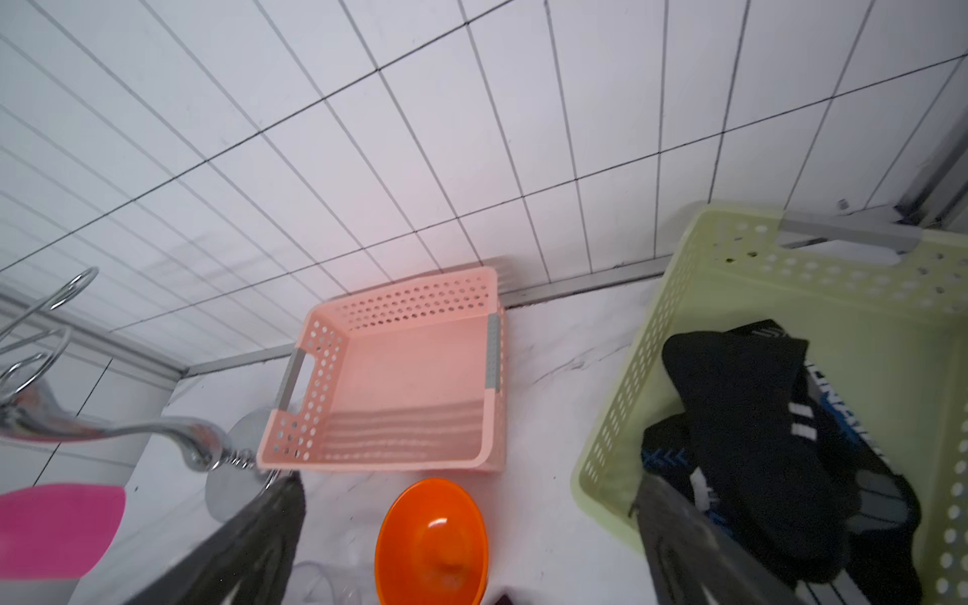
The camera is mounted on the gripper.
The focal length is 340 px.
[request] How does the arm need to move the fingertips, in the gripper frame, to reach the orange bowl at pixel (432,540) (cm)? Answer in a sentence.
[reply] From the current fingertip position, the orange bowl at pixel (432,540) is reached by moving 4.0 cm left, 26.2 cm down and 14.0 cm forward.
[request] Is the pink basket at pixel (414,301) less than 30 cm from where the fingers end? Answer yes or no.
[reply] No.
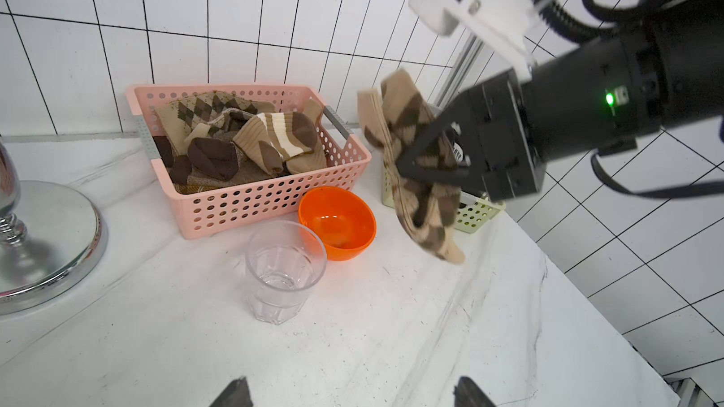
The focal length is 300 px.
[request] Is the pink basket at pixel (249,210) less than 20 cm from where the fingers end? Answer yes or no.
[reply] No.
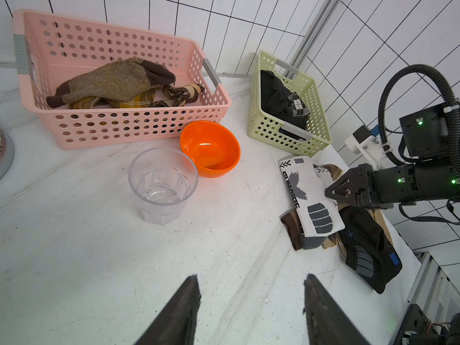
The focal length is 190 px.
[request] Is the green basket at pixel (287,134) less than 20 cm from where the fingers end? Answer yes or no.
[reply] No.
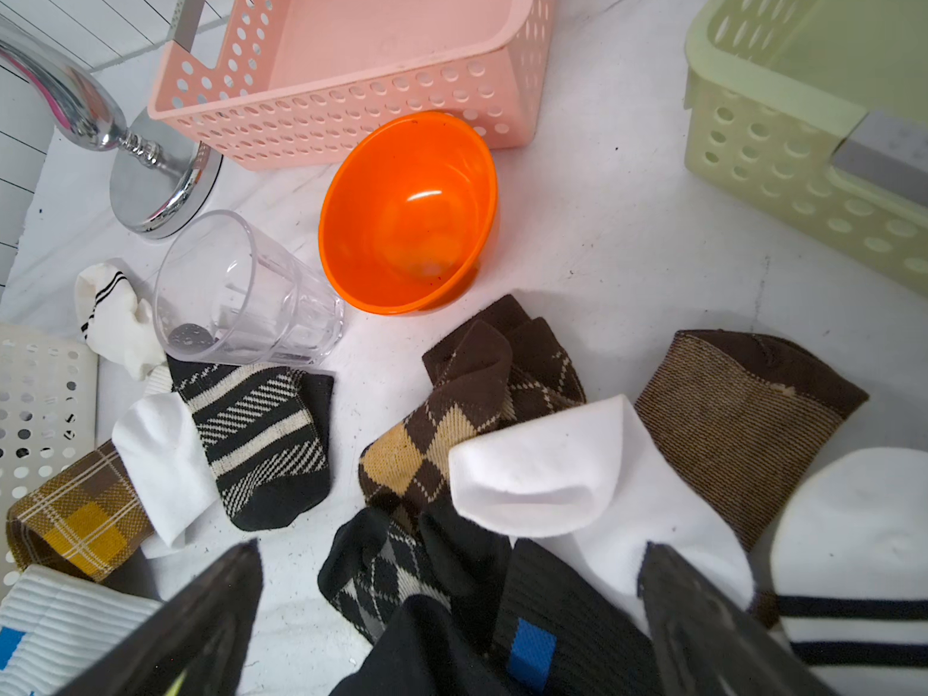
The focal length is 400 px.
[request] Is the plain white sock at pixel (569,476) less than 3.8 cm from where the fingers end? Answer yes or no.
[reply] No.
